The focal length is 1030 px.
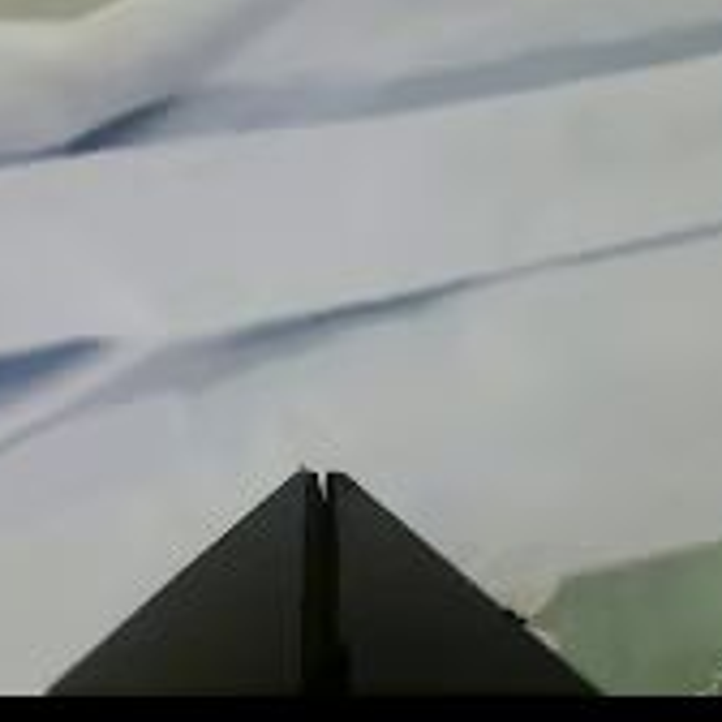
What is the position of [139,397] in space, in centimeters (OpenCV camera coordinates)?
(-5.9, 1.0, 27.6)

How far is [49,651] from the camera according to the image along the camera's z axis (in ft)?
0.860

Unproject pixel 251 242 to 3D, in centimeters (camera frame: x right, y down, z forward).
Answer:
(-3.1, -3.4, 29.6)

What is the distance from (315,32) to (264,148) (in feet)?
0.134

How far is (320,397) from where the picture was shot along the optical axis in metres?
0.315

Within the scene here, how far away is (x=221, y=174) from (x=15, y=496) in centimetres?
10.4

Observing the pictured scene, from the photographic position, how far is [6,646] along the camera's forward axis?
255mm

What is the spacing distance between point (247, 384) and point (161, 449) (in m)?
0.033

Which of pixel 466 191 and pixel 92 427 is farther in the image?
pixel 466 191

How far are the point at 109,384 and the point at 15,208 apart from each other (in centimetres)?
5.1

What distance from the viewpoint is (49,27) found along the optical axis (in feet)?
0.841

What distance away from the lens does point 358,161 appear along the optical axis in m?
0.319

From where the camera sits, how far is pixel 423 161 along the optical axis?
1.102 feet

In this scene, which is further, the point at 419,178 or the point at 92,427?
the point at 419,178

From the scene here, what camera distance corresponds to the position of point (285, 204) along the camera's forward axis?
11.92 inches

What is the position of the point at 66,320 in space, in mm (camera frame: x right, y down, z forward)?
(-75, -10, 262)

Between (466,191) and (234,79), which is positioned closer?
(234,79)

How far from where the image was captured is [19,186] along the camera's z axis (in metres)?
0.253

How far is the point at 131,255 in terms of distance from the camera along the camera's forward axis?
0.893 ft

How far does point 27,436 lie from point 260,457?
0.233 feet

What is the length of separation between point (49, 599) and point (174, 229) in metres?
0.102
